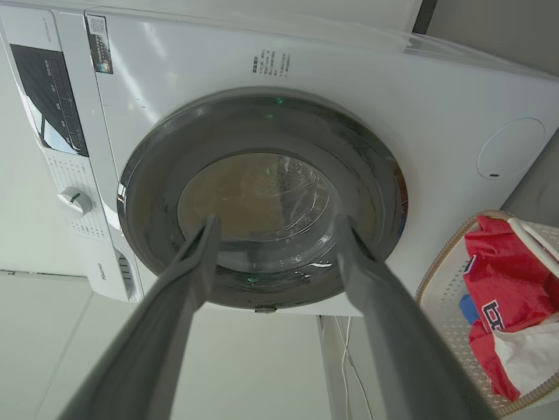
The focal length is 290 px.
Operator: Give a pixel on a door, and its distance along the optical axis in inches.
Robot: (260, 198), 22 inches
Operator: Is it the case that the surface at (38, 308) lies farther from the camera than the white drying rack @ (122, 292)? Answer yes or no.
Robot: Not visible.
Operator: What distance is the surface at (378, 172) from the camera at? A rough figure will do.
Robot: Approx. 17 inches.
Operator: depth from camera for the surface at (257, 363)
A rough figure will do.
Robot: Approx. 51 inches.
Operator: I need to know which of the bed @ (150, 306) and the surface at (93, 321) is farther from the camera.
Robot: No bed in this image.
